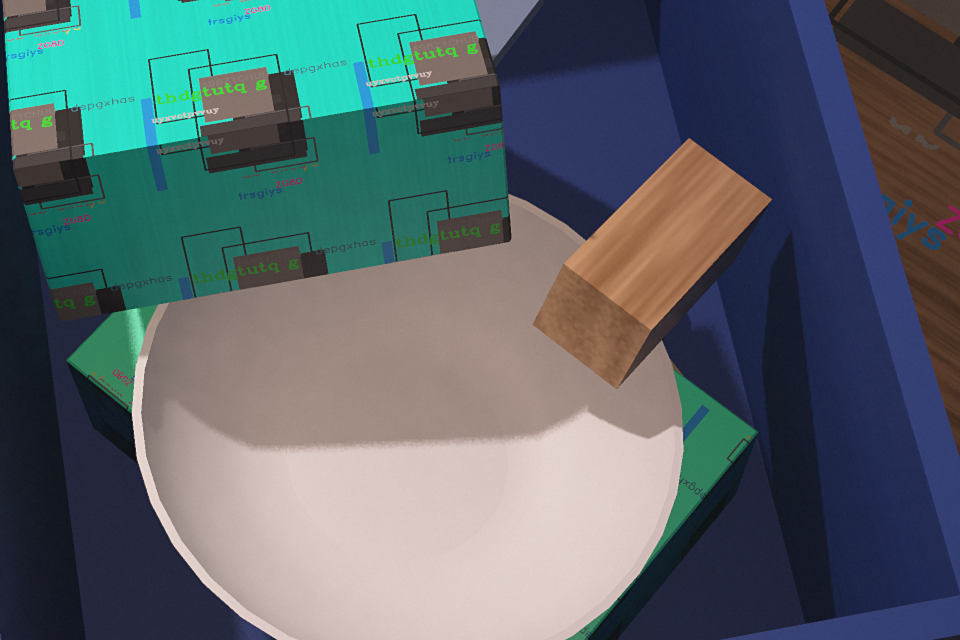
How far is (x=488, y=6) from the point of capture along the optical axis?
2.705 ft

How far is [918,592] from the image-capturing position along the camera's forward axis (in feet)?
2.30

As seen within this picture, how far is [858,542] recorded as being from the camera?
76.7cm

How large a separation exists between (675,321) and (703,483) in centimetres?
8.0

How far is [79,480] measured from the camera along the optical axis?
89.4 centimetres

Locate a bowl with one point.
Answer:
(405, 449)

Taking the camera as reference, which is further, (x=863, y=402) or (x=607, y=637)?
(x=607, y=637)

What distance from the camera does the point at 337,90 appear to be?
27.61 inches

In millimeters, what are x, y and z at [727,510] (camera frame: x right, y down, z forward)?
(99, 76, 893)

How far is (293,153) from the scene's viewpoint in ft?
2.31

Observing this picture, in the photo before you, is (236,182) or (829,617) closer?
(236,182)

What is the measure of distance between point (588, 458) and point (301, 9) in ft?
0.61

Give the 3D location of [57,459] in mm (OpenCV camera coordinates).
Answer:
(-166, 55, 877)

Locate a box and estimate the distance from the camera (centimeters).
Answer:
(248,141), 69.6 centimeters

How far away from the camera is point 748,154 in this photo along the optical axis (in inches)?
32.81

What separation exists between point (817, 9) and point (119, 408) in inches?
11.78

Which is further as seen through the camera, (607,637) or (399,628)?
(607,637)

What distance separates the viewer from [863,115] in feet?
3.18

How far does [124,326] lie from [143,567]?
10.2 centimetres
